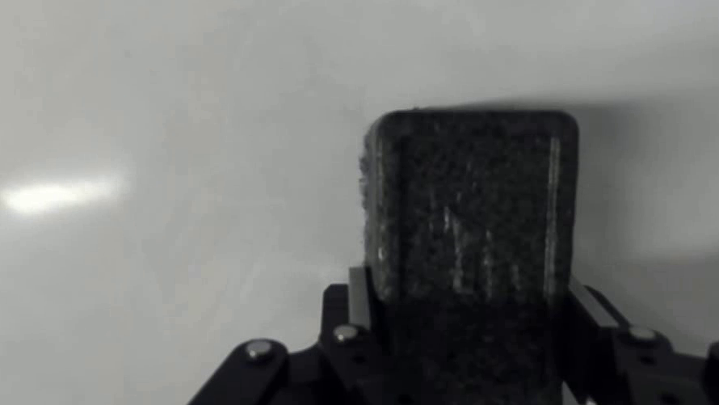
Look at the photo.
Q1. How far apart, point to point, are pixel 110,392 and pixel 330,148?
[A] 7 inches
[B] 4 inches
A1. [B]

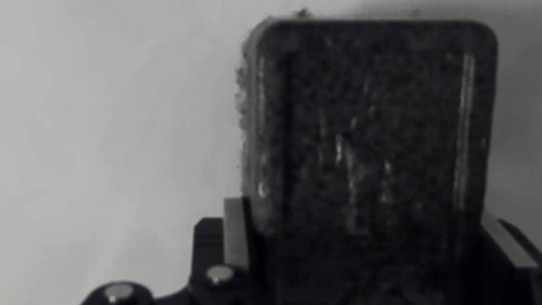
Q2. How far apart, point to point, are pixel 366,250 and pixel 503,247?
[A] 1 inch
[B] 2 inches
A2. [A]

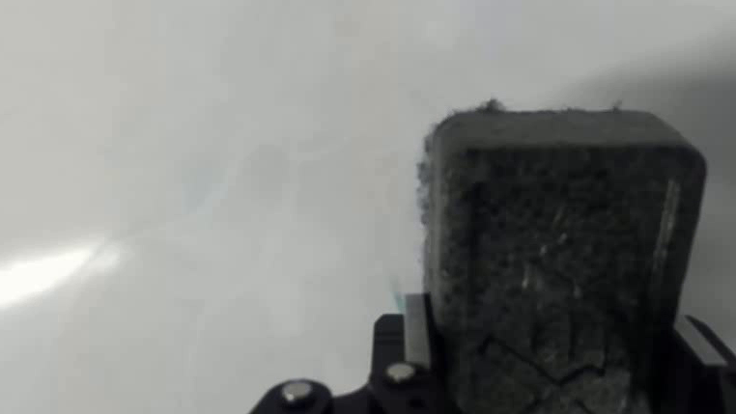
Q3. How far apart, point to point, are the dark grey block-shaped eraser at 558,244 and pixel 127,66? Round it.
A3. 5 inches

